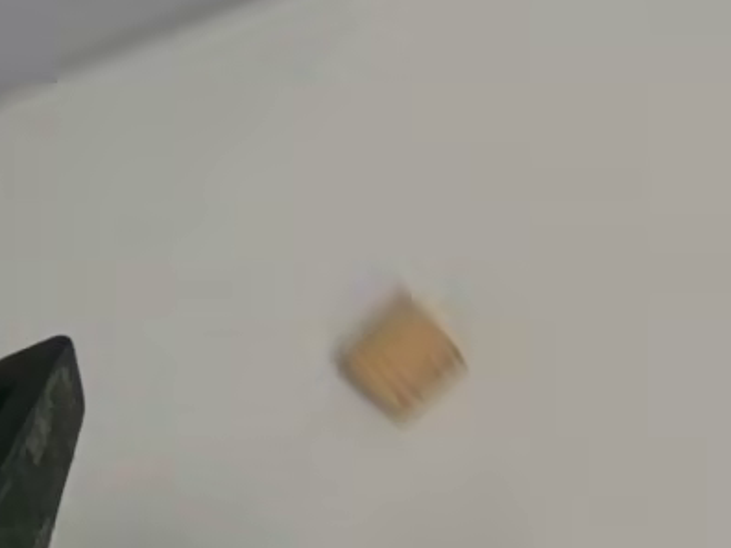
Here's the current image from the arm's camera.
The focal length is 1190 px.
Give me the depth of the small tan block near [403, 358]. (in inches) Leave out the unit. 15.4
Tell me the distance between the small tan block near [403, 358] and the point at [183, 314]. (in inches) Leave out the unit. 4.2
Depth to the point at [183, 314], please. (in inches) Leave out the unit. 18.0
Find the distance between the point at [456, 314] and the camera. (in inches) Leave out the unit. 16.1
I'd like to know the distance between the point at [730, 224] and the point at [456, 314]. (in inches) Leave out the unit. 3.7
I'm checking: the point at [362, 366] further than 10 inches from the camera? yes
Depth reading at the point at [257, 6] (inches)? Leave out the unit. 20.8
From where the camera is, is the point at [172, 196] the more distant one compared to the point at [730, 224]? yes
